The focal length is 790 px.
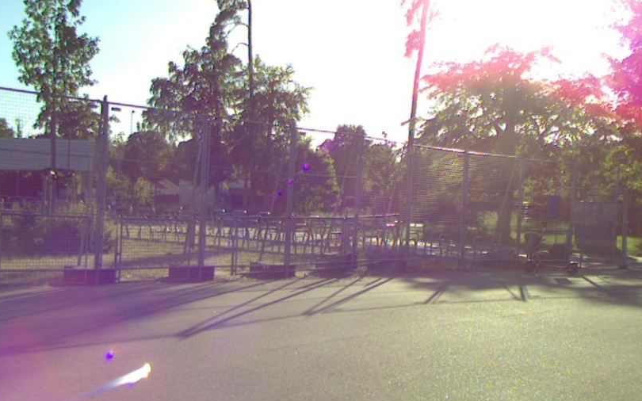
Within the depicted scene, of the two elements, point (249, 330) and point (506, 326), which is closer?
point (249, 330)

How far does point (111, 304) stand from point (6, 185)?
2.84 metres

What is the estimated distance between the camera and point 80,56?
1779cm

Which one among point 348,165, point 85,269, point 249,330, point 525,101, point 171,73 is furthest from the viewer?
point 171,73

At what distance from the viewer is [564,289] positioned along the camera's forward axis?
13058mm

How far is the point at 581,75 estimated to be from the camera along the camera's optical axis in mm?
42914

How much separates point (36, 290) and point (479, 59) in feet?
130

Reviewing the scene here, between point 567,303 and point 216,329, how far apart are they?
18.4ft

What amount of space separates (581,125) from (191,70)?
3875 cm

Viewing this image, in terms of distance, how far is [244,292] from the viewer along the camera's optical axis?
35.7 feet

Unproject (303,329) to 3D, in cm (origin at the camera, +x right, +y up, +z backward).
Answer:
(-19, -124, -785)

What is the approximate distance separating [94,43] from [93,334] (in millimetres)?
12374

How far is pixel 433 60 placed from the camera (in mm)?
47981

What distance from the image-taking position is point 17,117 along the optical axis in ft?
35.3

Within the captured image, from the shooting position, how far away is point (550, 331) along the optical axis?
876 cm

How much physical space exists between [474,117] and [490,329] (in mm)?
36153

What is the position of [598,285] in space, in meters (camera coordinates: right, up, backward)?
(4.77, -1.43, -14.17)

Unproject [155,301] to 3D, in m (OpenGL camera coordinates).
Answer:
(-2.01, -1.18, -9.38)

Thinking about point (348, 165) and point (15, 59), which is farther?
point (15, 59)

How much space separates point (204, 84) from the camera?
71992mm

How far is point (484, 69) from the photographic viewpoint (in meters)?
44.0

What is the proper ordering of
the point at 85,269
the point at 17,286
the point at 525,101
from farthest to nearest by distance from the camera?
the point at 525,101, the point at 85,269, the point at 17,286

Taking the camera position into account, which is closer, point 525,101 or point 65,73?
point 65,73
